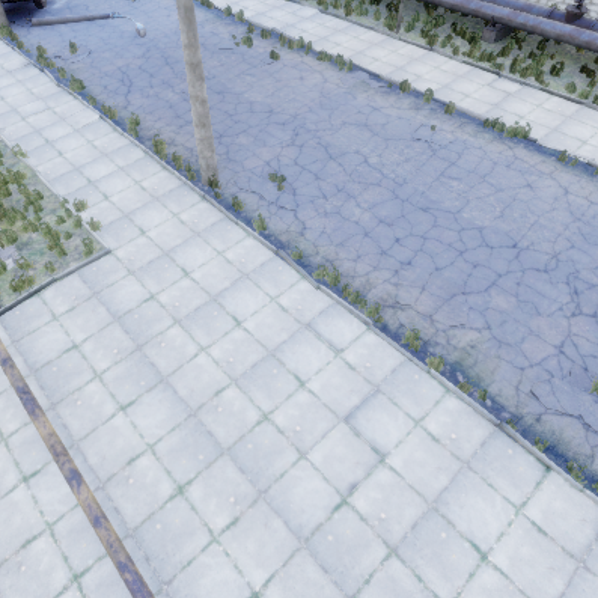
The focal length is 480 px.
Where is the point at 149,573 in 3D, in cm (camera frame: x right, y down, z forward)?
(-237, 428, 777)

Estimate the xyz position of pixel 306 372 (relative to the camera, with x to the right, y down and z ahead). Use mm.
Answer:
(119, 1463, 10028)

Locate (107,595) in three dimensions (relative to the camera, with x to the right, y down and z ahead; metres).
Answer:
(-2.96, 4.53, 7.56)

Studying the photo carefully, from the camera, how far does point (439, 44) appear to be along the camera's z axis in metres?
19.4

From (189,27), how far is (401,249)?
7.23m

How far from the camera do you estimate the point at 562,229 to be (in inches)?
503

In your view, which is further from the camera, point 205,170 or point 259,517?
point 205,170

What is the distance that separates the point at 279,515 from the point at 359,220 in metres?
7.50

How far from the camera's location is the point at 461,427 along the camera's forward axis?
945cm

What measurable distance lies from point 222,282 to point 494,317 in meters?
6.15

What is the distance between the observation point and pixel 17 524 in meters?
8.08

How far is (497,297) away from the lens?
1136 cm

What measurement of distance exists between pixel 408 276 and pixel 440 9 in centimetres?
1658

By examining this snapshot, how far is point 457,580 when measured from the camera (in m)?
7.95

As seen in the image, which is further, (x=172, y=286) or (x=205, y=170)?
(x=205, y=170)

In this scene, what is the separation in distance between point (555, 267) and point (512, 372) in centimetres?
336

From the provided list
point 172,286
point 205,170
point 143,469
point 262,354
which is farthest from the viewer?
point 205,170

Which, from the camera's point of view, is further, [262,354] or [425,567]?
[262,354]

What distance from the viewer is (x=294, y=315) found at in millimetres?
10903

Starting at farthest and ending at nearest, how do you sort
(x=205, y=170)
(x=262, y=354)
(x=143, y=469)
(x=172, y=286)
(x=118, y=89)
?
(x=118, y=89) > (x=205, y=170) > (x=172, y=286) > (x=262, y=354) > (x=143, y=469)

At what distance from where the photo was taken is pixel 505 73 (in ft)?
58.7

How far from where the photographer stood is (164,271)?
457 inches

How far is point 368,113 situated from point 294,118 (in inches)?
98.6
